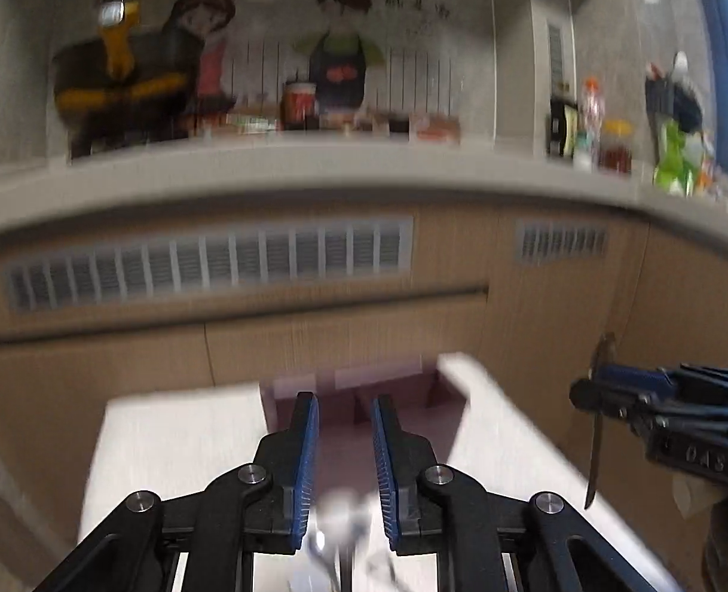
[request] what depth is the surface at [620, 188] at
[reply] 584 mm.
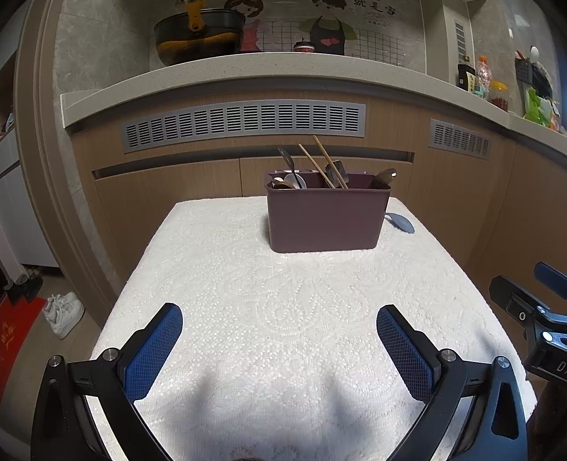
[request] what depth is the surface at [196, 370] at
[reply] 188 mm.
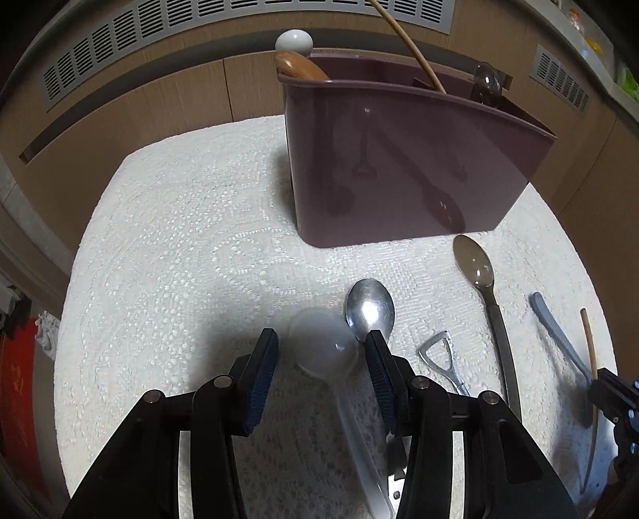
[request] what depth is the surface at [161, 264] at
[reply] 149 mm.
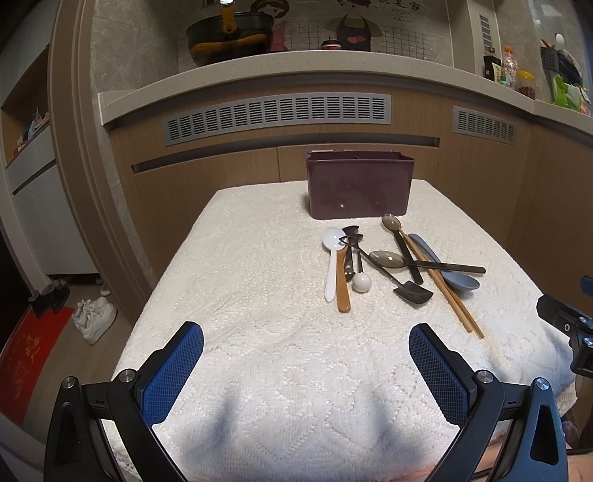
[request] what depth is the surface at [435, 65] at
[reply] 416 mm.
